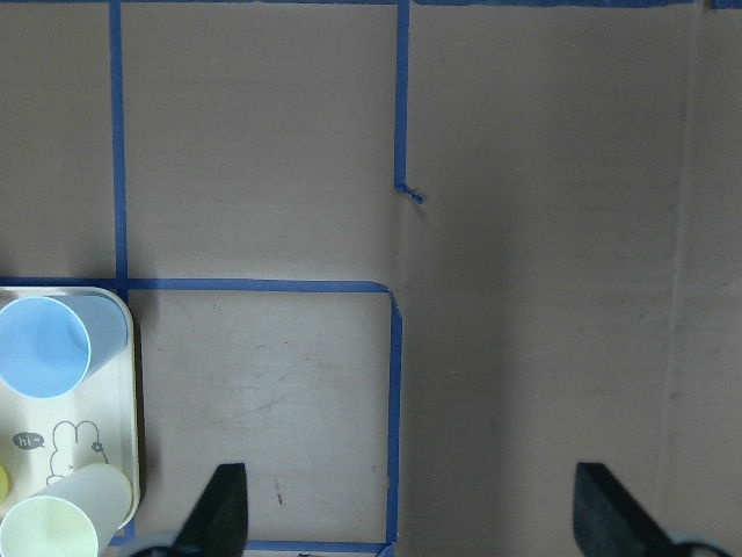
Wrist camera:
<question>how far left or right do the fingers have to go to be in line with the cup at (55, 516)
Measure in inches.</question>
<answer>11.4 inches to the left.</answer>
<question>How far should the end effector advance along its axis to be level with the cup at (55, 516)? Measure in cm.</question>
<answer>About 28.2 centimeters.</answer>
